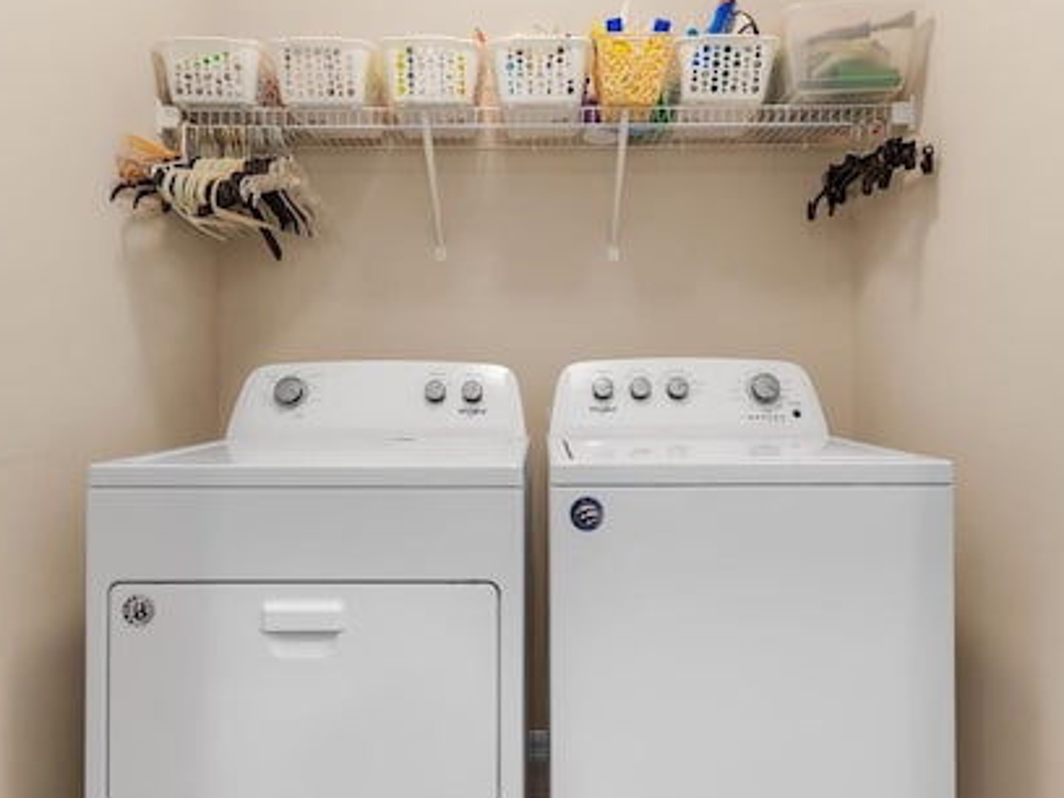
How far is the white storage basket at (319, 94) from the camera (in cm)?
180.4
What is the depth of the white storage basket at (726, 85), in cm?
180.2
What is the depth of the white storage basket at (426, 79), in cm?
179.5
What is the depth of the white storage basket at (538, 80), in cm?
178.4
